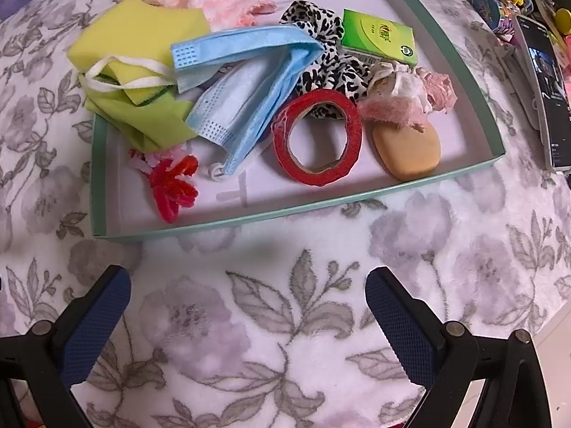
(1) Could a parallel gripper set to 4 centimeters close around the red tape roll?
Solution: no
(2) Tell me how far into the scene the red tape roll sits, measured from the camera. I need it in centimetres.
Solution: 15.8 centimeters
